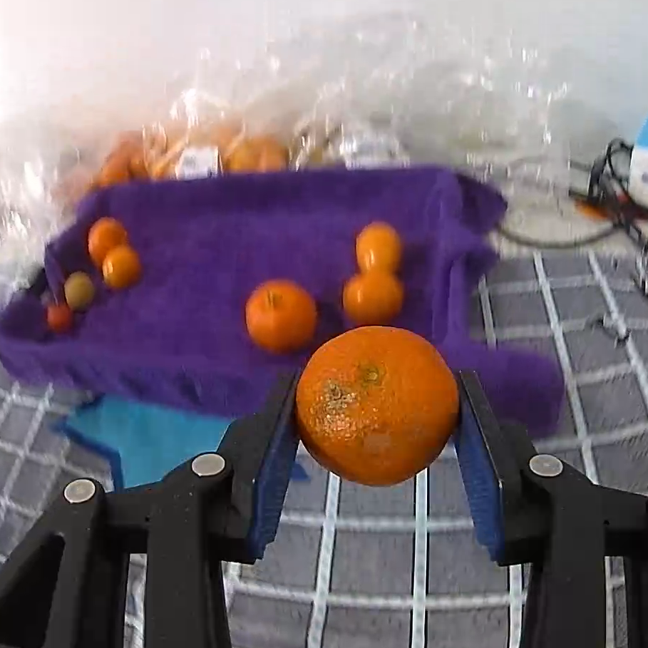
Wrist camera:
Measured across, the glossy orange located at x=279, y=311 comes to 4.1 cm.
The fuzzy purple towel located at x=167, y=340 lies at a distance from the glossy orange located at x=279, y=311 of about 9.2 cm.
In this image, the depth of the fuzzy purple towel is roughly 26.5 cm.
